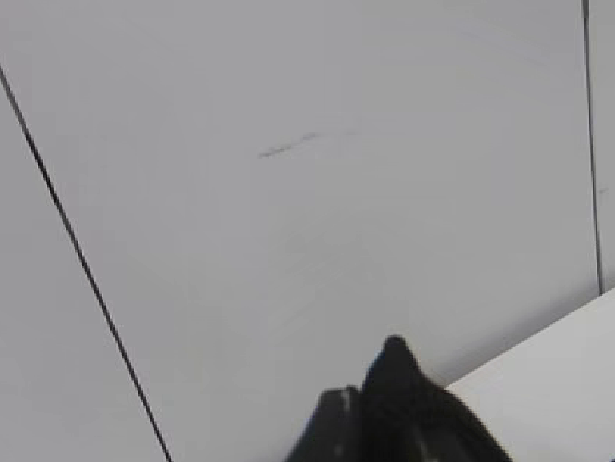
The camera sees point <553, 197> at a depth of 61.2 cm.
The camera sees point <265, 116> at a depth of 47.1 cm.
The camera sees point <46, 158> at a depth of 42.2 cm.
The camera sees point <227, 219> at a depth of 48.2 cm.
